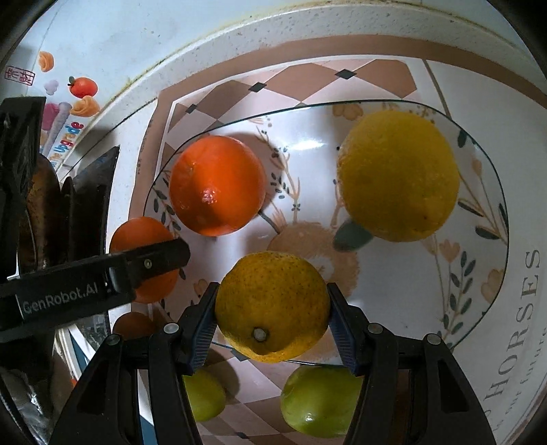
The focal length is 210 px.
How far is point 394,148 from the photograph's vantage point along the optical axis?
63 mm

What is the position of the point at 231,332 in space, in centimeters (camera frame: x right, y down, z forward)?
(-1.7, 4.3, 8.2)

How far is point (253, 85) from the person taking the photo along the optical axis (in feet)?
0.542

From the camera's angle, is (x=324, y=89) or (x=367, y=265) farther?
(x=324, y=89)

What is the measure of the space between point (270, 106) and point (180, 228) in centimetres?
12.9

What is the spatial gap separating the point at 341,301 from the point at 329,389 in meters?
0.051

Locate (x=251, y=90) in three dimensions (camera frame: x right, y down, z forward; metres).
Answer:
(-0.020, -0.133, 0.165)

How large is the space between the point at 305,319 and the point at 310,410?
58 mm

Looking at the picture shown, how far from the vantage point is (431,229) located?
69mm

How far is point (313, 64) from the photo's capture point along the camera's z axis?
144mm

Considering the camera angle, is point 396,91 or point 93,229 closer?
point 396,91

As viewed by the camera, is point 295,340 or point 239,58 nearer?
point 295,340

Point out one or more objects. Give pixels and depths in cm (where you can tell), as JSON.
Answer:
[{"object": "speckled yellow-orange citrus", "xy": [272, 306], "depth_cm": 7.9}, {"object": "large yellow citrus", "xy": [398, 176], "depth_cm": 6.5}, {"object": "patterned glass plate", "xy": [492, 191]}, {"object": "darker round fruit", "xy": [135, 325], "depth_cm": 16.1}]

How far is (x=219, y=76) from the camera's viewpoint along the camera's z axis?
18.3 centimetres

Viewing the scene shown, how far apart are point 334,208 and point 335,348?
8.4cm

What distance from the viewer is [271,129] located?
0.429 ft

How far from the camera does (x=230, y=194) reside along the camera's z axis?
0.107m

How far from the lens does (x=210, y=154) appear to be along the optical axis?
0.105m
